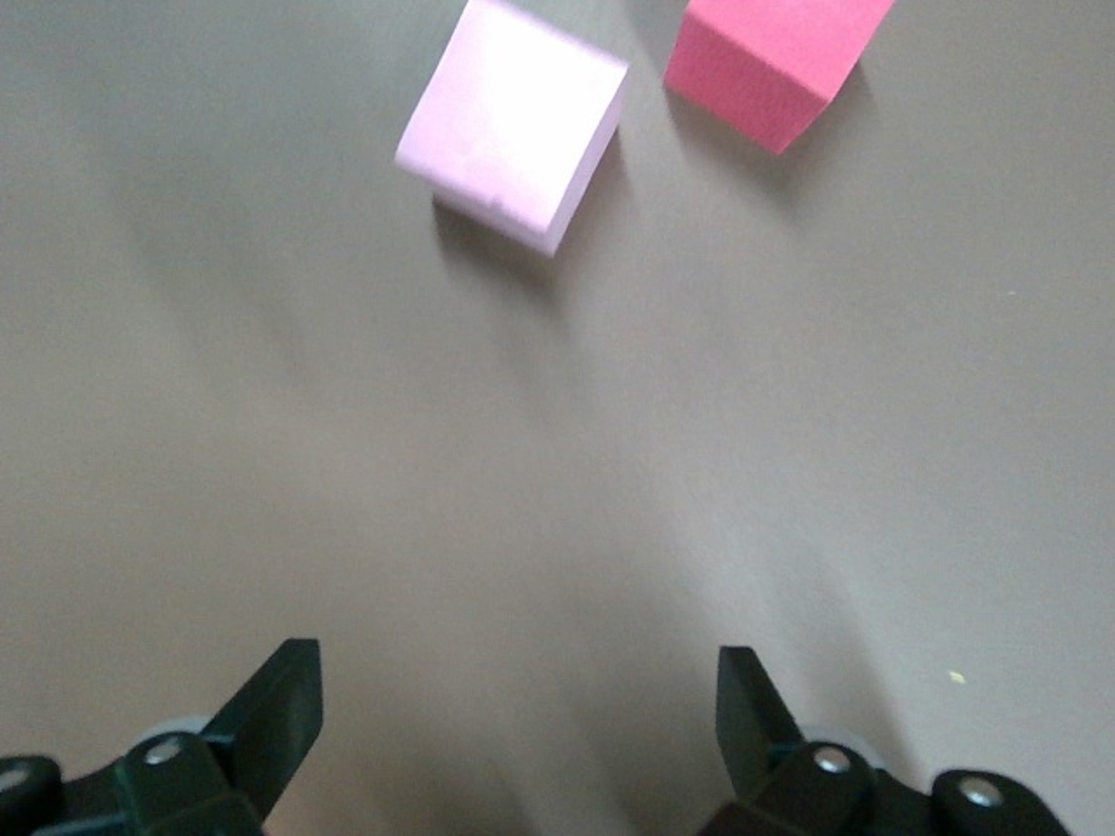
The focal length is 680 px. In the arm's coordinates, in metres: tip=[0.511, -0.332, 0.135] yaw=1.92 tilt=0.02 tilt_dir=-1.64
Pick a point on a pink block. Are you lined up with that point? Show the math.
Pink block: at (763, 65)
Going straight down, the gripper lands at: (547, 538)
Offset right in the picture ≈ 0.080 m
Offset up in the picture ≈ 0.179 m
Picture right, in the arm's axes = (cos(yaw), sin(yaw)) = (cos(1.92), sin(1.92)) = (-0.342, 0.940)
Picture up, in the arm's axes = (-sin(yaw), cos(yaw)) = (-0.940, -0.342)
Move = offset right × picture right + offset up × picture up = 0.080 × (-0.342, 0.940) + 0.179 × (-0.940, -0.342) = (-0.196, 0.014) m
Goal = tip + move = (0.511, -0.332) + (-0.196, 0.014) = (0.315, -0.318) m
Length of the move = √((-0.196)² + 0.014²) = 0.196 m
Lined up (within 0.02 m)? 0.196 ≥ 0.02, so no
